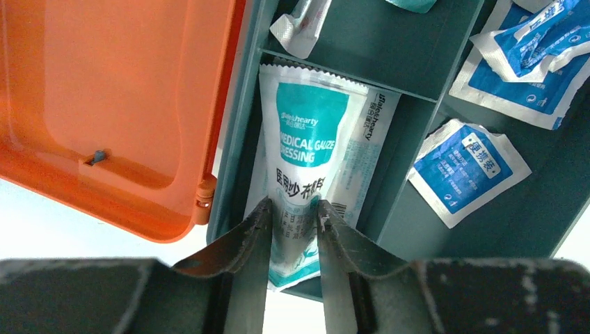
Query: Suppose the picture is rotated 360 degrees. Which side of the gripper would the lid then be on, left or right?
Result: left
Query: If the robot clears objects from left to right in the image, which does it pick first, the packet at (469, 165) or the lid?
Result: the lid
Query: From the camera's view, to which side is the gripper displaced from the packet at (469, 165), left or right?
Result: left
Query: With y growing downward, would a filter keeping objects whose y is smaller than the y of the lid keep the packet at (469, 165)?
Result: no
